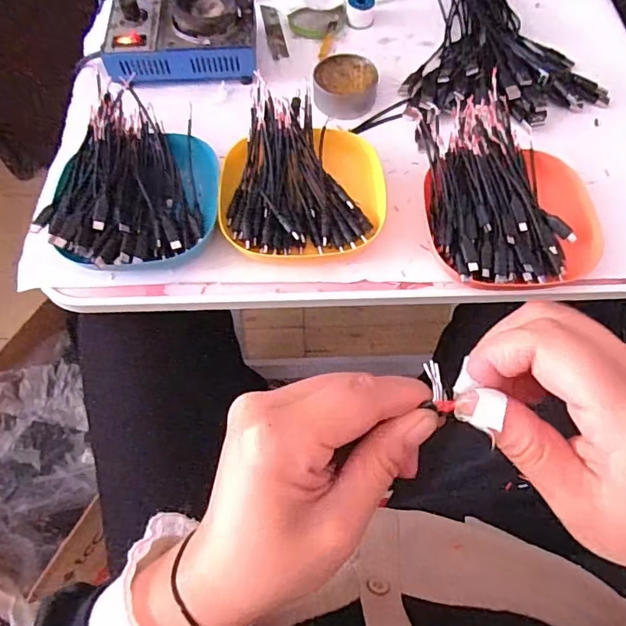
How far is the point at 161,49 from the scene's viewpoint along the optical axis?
1.653ft

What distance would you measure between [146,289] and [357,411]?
29.0 cm

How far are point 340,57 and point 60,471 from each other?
0.612 metres

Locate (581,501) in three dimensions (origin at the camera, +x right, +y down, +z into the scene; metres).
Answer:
(0.100, 0.070, 0.191)

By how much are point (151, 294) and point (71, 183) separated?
113 millimetres

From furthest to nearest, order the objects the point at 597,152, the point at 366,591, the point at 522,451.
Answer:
the point at 597,152 → the point at 366,591 → the point at 522,451

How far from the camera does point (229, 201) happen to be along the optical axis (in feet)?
1.423

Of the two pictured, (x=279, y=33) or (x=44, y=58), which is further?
(x=44, y=58)

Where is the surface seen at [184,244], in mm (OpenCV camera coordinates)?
(-105, -56, 418)

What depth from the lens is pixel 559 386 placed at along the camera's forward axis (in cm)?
18.2

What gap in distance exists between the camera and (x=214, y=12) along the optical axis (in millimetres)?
508

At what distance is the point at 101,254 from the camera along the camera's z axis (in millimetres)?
396

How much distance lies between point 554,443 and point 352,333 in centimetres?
77.0

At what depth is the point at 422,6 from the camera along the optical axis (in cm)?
58.5

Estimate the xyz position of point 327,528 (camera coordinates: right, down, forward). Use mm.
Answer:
(6, 81, 192)

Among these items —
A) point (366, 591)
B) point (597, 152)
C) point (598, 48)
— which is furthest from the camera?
point (598, 48)

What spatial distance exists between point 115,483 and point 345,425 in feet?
1.152

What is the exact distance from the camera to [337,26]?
559mm

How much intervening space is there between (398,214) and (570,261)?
147 mm

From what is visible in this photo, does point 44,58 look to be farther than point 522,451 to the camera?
Yes

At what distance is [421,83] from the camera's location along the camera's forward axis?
52.0cm

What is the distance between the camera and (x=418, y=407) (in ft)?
0.682

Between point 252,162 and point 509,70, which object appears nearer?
point 252,162
